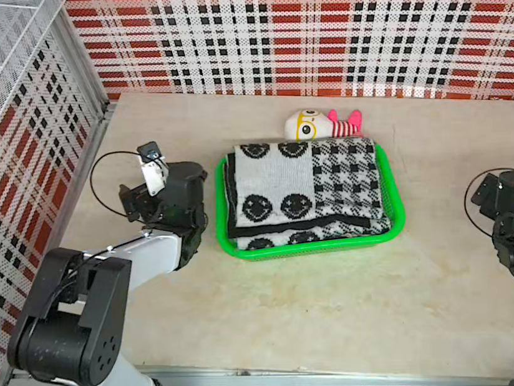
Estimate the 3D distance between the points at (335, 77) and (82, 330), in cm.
94.2
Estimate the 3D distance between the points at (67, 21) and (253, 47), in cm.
43.8
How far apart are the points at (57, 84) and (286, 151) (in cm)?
58.1
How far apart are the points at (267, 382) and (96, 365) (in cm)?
44.8
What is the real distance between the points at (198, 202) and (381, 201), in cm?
36.6
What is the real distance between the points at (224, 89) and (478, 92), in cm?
70.5
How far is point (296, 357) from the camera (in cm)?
83.2
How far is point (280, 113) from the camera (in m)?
1.235
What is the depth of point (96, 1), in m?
1.043
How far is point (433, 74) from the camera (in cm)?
123.9
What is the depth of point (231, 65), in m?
1.214
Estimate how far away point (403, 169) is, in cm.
110.9
